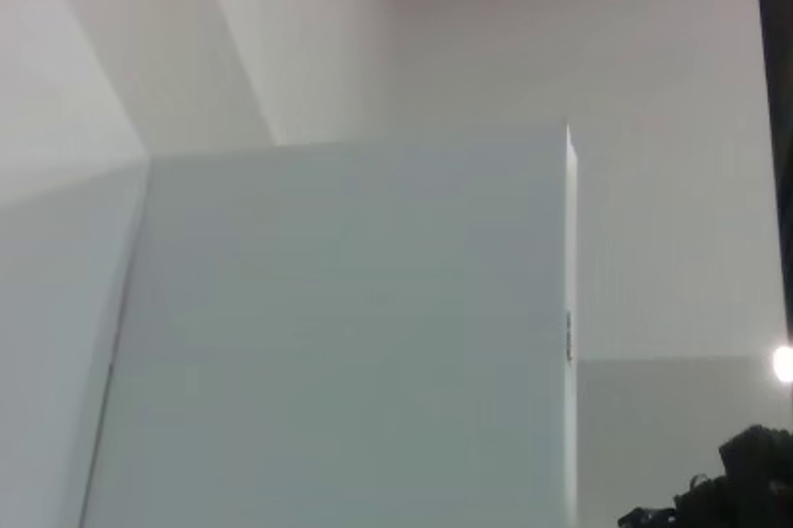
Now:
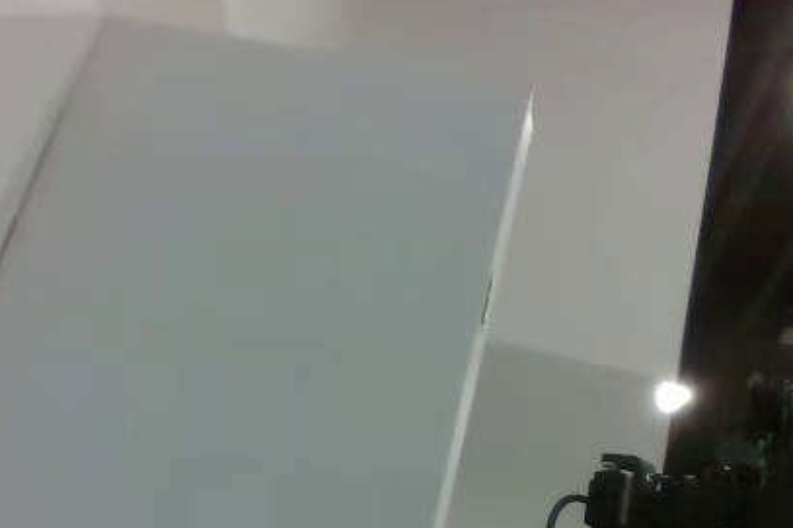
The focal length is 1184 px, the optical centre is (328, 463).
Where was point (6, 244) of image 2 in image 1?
[107, 388]
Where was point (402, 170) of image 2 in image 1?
[458, 230]
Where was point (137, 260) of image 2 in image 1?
[228, 374]
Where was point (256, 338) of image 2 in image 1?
[353, 422]
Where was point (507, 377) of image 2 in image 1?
[613, 388]
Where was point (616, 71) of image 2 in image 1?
[654, 64]
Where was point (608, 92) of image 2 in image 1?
[651, 87]
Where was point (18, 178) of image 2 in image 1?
[105, 325]
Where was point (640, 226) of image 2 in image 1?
[713, 210]
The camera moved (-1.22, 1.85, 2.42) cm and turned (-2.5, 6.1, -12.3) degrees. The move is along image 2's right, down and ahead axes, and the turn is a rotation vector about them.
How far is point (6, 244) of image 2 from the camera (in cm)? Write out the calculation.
Match in image 1: (107, 388)
Lens distortion: small
Without the rotation = (107, 388) rotated by (2.5, -6.1, 12.3) degrees = (1, 273)
Shift in y = 273 - 244 = 29 px
Pixels from centre = 273 - 463 = -190 px
Depth = (focal length * move down - pixels from centre * move ahead) / shift = (1184 * 1.85 - (-190) * 2.42) / 29 = (2190.4 - (-459.8)) / 29 = 2650.2 / 29 = 91.4 cm
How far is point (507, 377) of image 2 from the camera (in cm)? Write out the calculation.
Match in image 1: (613, 388)
Lens distortion: small
Without the rotation = (613, 388) rotated by (2.5, -6.1, 12.3) degrees = (499, 386)
Shift in y = 386 - 377 = 9 px, too small to triangulate
Depth ≈ 204.6 cm
